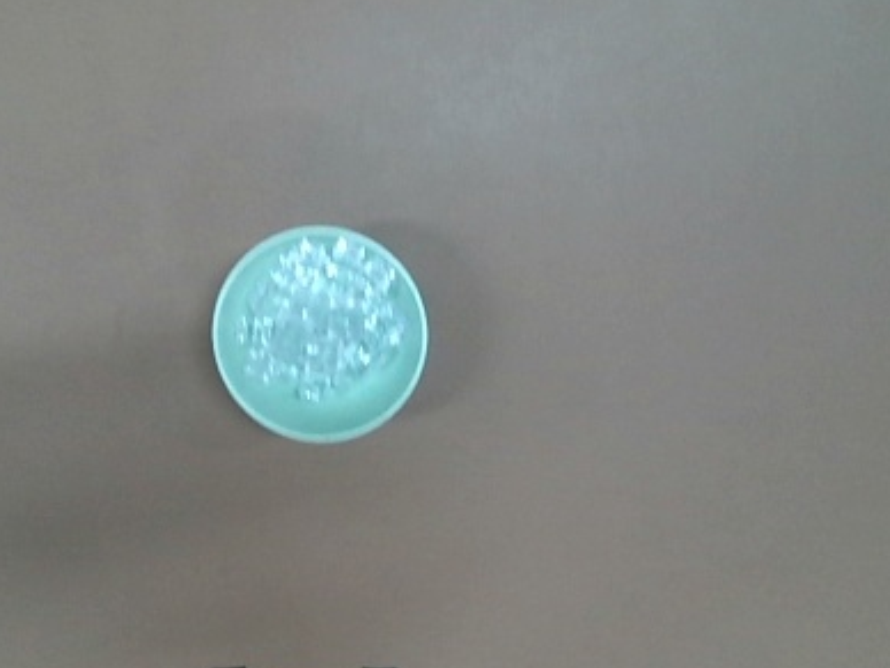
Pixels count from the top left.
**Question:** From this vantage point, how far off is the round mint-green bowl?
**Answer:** 22.6 inches

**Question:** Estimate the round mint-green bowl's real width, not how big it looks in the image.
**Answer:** 5.3 inches

